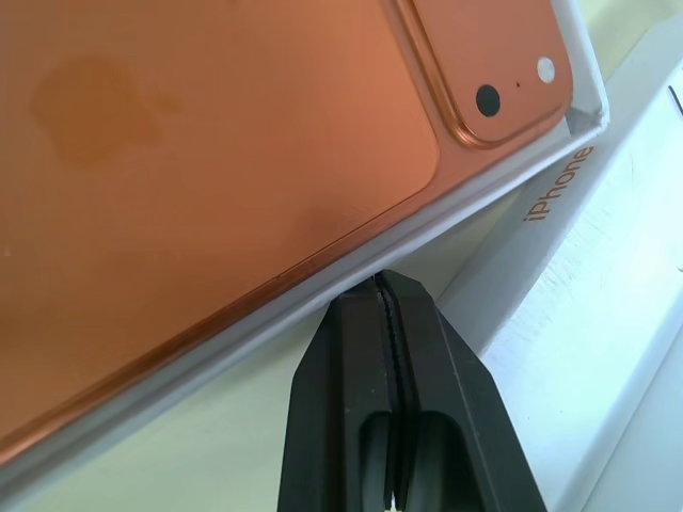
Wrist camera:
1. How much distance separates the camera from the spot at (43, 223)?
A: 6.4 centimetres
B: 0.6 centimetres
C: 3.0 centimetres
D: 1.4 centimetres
A
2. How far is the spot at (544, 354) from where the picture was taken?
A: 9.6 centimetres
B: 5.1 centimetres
A
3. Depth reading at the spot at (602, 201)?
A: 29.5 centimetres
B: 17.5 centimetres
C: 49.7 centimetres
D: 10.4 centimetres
D
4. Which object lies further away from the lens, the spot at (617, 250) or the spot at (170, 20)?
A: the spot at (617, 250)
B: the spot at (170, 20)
A
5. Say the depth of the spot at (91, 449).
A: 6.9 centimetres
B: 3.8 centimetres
A
